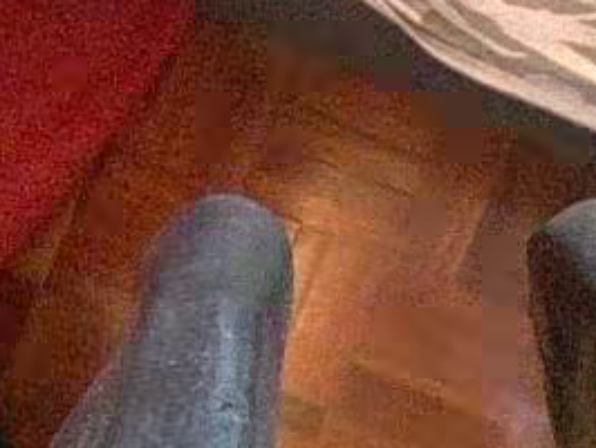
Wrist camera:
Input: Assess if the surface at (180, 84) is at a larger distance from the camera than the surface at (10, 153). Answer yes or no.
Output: Yes.
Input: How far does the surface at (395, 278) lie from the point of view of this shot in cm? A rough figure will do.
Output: Around 70 cm.
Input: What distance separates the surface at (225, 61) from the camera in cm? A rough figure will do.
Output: Around 73 cm.
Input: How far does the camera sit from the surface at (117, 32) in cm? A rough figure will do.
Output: Around 63 cm.
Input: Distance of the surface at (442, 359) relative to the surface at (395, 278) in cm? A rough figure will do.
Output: Around 7 cm.
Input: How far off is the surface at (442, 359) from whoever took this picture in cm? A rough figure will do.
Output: Around 69 cm.
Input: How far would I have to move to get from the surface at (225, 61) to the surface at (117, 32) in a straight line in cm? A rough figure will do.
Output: Around 12 cm.
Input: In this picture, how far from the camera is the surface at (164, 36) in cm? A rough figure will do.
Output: Around 69 cm.
